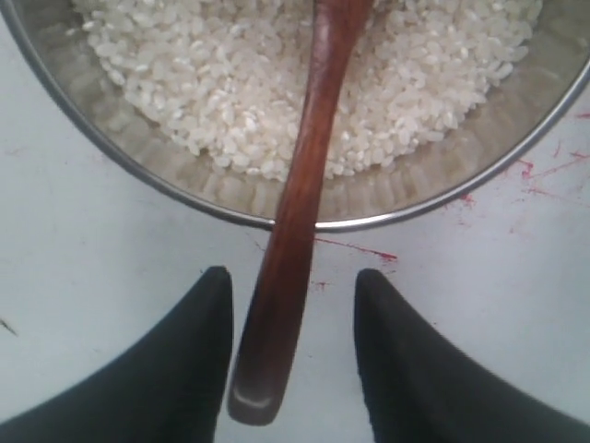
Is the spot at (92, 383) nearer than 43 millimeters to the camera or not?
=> No.
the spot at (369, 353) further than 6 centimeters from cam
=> Yes.
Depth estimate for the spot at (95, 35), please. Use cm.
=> 12.3 centimeters from the camera.
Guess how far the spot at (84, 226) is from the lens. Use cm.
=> The depth is 19.2 centimeters.
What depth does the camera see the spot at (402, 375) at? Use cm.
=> That's 8.0 centimeters.
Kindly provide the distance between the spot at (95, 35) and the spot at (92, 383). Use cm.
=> My estimate is 9.2 centimeters.
